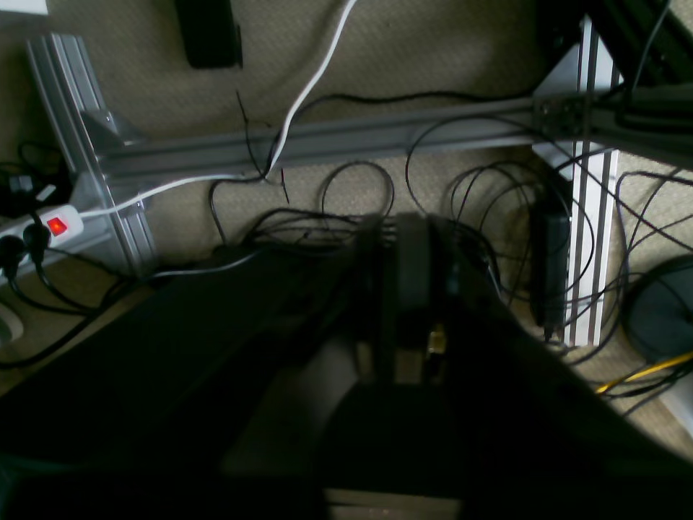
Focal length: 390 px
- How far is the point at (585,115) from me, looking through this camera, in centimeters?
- Around 45.7 centimeters.
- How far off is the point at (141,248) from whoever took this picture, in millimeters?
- Around 804 millimeters.
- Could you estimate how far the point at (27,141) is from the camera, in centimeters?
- Around 80.4 centimeters.
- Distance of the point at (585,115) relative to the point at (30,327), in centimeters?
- Around 115.8 centimeters.
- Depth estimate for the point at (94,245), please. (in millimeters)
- Around 782 millimeters.
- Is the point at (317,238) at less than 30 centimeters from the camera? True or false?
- False.
